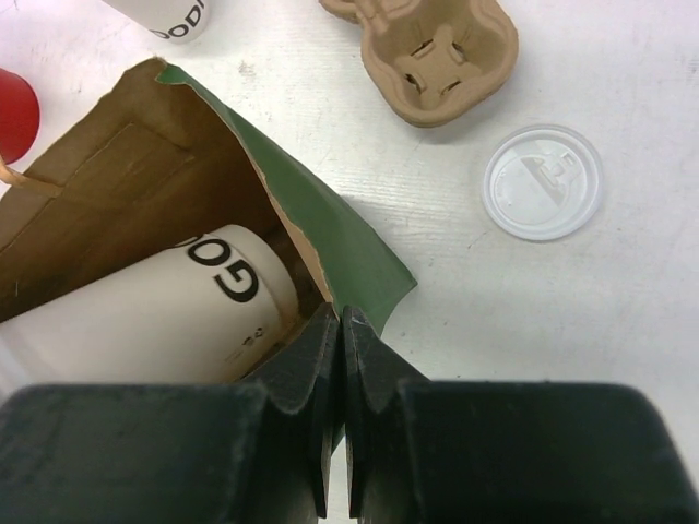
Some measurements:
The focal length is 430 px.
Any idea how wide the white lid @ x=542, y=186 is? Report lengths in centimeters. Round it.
about 9 centimeters
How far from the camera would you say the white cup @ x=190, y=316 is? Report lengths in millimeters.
about 165 millimeters
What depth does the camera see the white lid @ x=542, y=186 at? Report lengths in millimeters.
about 356 millimeters
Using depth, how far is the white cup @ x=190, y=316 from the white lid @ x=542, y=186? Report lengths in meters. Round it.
about 0.30 meters
